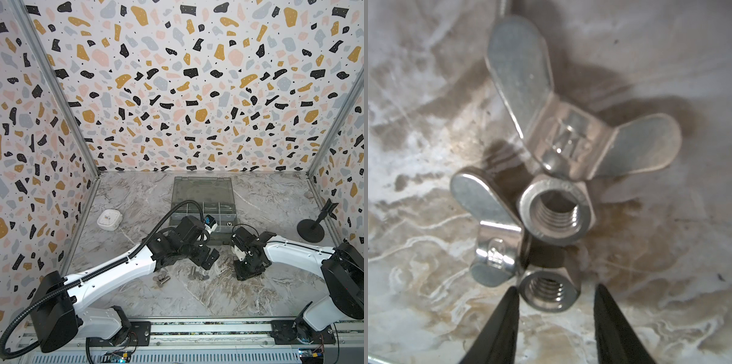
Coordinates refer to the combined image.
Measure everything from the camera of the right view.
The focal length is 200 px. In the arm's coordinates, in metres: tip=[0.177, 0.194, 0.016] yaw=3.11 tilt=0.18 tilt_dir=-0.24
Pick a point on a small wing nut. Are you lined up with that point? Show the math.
Small wing nut: at (490, 226)
Where the gripper would land: (554, 297)
Offset right in the picture ≈ -0.020 m
Offset up in the picture ≈ 0.042 m
Picture right, in the arm's axes = (cos(yaw), sin(yaw)) = (cos(3.11), sin(3.11)) = (-1.000, 0.032)
Picture up, in the arm's axes = (-sin(yaw), cos(yaw)) = (-0.032, -1.000)
Move = offset right × picture right + offset up × picture up = -0.020 × (-1.000, 0.032) + 0.042 × (-0.032, -1.000) = (0.019, -0.043) m
Target = tip + move = (0.177, 0.194) + (0.019, -0.043) = (0.196, 0.151) m
Length of the move = √(0.019² + (-0.043)²) = 0.047 m
Lined up (within 0.02 m)? 0.047 ≥ 0.02, so no
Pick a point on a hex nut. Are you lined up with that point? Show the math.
Hex nut: at (549, 291)
Where the gripper would land: (554, 297)
Offset right in the picture ≈ -0.001 m
Offset up in the picture ≈ 0.008 m
Picture right, in the arm's axes = (cos(yaw), sin(yaw)) = (cos(3.11), sin(3.11)) = (-1.000, 0.032)
Picture up, in the arm's axes = (-sin(yaw), cos(yaw)) = (-0.032, -1.000)
Move = offset right × picture right + offset up × picture up = -0.001 × (-1.000, 0.032) + 0.008 × (-0.032, -1.000) = (0.001, -0.008) m
Target = tip + move = (0.177, 0.194) + (0.001, -0.008) = (0.178, 0.186) m
Length of the move = √(0.001² + (-0.008)²) = 0.008 m
Lined up (within 0.02 m)? 0.008 < 0.02, so yes
